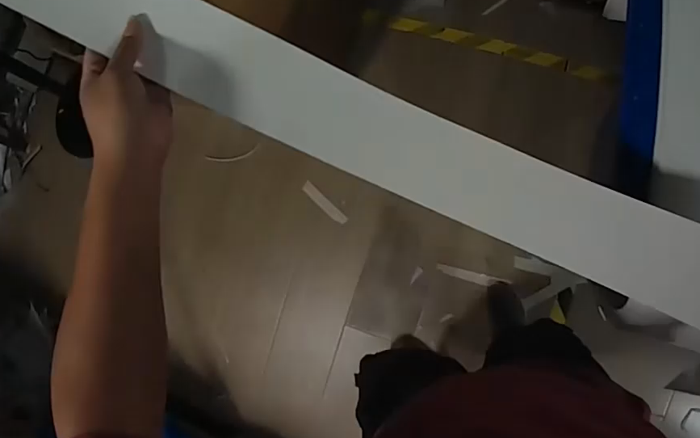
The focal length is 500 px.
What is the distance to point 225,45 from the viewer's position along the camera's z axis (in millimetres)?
384

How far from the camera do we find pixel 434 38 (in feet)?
4.862

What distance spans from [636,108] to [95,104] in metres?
0.532

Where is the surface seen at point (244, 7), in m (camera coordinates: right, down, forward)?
(-0.220, -0.409, 0.902)

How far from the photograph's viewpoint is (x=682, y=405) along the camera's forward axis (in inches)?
47.22

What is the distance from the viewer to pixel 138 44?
0.376 meters

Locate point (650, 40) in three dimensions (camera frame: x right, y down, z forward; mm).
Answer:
(337, -201, 461)

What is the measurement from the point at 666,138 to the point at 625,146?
1.96 inches

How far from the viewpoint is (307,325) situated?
1496 millimetres

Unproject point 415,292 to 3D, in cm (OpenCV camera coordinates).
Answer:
(18.8, 21.6, 143.1)

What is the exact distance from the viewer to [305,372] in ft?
4.933

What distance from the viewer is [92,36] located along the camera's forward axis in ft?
1.229

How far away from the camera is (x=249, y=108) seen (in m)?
0.401

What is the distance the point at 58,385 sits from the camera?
32.1 cm
